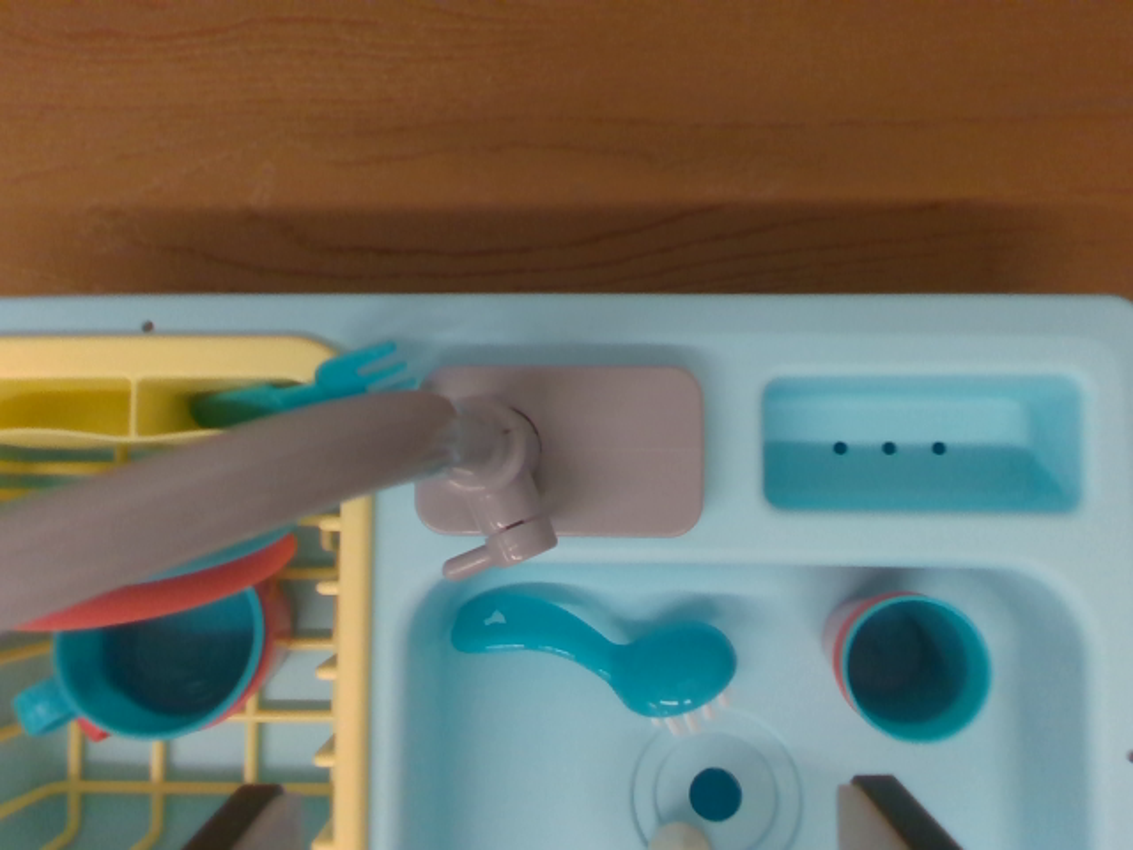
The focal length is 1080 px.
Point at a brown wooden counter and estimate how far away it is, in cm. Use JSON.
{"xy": [567, 124], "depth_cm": 43.6}
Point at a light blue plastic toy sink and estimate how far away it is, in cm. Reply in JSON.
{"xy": [583, 355], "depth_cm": 32.9}
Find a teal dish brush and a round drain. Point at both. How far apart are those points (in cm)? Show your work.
Teal dish brush: pixel (595, 647), depth ≈ 36.8 cm
Round drain: pixel (714, 794), depth ≈ 37.9 cm
Difference in the image plane ≈ 6.7 cm
Depth difference = 37.9 - 36.8 = 1.1 cm
Total distance = sqrt(difference in the image plane^2 + depth difference^2) = sqrt(6.7^2 + 1.1^2) = 6.8 cm
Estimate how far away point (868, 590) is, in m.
0.37
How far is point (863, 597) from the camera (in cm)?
37.4
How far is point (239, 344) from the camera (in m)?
0.33
